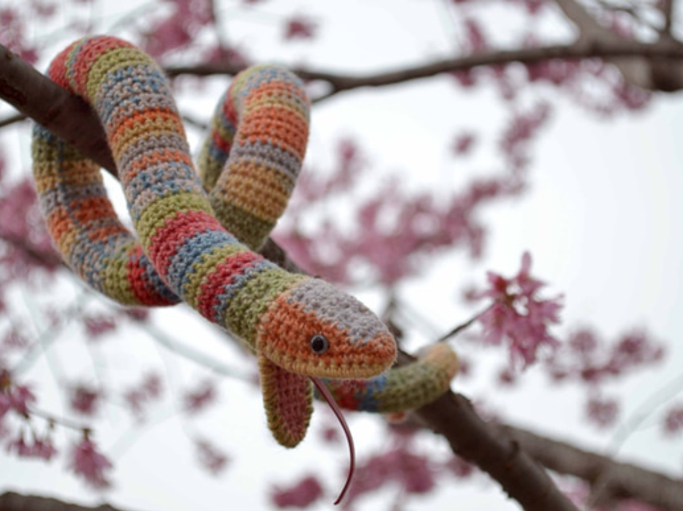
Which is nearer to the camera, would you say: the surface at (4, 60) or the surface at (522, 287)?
surface at (4, 60)
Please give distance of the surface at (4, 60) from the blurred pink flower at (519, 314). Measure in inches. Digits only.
10.5
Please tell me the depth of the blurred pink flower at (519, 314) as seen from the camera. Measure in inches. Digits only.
21.5
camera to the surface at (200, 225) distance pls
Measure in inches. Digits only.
15.0
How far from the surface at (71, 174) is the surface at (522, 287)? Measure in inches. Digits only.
8.7
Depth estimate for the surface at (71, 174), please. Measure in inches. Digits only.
18.3
